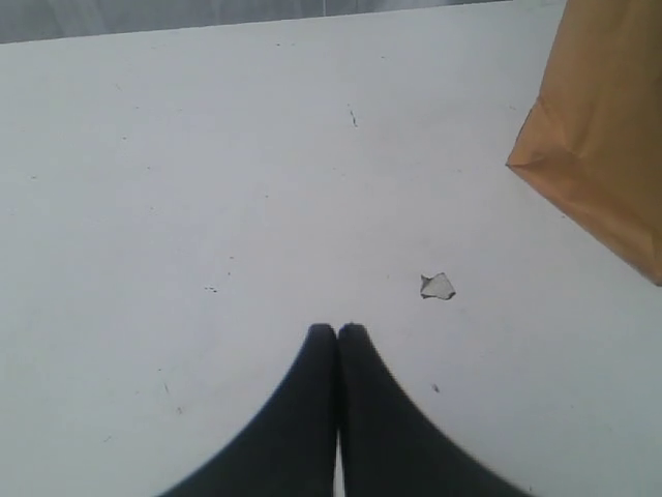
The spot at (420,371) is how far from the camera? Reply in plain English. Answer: It's about 10.4 inches away.
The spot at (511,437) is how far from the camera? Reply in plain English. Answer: It's about 9.3 inches away.
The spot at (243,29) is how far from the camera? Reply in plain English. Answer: It's about 25.7 inches away.
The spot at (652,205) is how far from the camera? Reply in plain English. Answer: It's about 11.7 inches away.
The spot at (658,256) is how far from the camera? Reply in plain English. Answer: It's about 11.9 inches away.
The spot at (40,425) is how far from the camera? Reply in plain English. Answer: It's about 9.9 inches away.
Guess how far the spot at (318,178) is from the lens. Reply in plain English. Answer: Approximately 15.8 inches.
